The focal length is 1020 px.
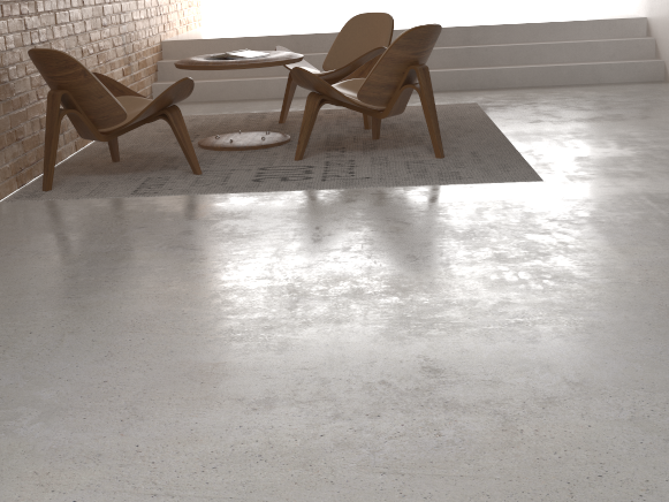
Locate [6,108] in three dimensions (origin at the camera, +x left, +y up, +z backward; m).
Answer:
(1.72, 0.74, -5.27)

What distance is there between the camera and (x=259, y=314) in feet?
10.8

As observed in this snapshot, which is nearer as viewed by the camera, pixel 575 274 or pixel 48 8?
pixel 575 274

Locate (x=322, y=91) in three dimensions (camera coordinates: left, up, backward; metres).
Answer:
(0.07, 0.91, -5.77)

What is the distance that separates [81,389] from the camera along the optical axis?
2.75 m

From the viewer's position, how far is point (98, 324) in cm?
327

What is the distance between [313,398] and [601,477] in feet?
2.51

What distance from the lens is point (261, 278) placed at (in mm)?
3677

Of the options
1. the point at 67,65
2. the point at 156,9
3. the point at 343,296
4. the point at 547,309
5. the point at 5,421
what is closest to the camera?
the point at 5,421

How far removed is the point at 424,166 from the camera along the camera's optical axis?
18.2 ft

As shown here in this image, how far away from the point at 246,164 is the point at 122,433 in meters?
3.51

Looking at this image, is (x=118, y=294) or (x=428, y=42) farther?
(x=428, y=42)

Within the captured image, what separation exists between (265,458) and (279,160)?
373 centimetres

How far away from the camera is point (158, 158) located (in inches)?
244

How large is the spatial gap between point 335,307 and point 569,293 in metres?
0.77

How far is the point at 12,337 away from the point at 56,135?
237 centimetres

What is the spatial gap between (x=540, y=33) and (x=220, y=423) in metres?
7.47

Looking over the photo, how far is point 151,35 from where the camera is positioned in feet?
29.2

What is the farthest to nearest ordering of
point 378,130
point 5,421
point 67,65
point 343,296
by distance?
1. point 378,130
2. point 67,65
3. point 343,296
4. point 5,421

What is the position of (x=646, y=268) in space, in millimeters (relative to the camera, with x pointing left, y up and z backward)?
(-1083, -60, -3584)

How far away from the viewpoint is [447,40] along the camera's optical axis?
9293 mm

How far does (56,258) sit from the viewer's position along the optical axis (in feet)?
13.3

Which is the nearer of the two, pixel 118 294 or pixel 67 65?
pixel 118 294
